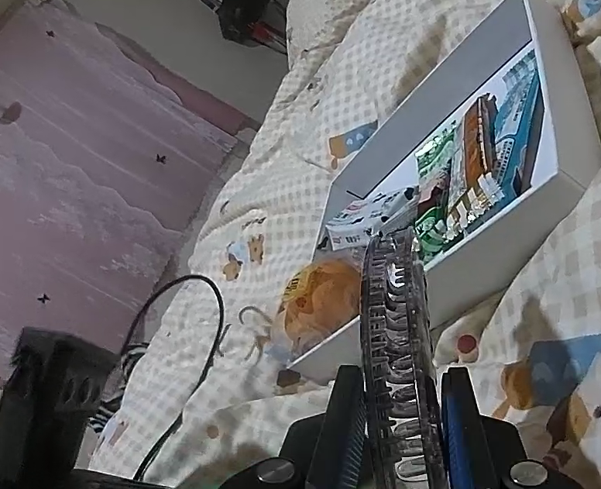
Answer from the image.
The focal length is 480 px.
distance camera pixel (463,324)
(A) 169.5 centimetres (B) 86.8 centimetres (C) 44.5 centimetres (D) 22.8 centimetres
D

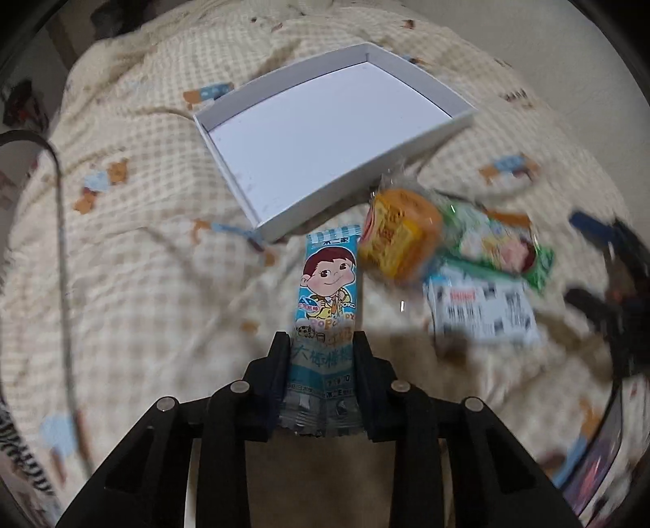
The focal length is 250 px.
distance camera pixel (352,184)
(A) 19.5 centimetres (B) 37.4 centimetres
A

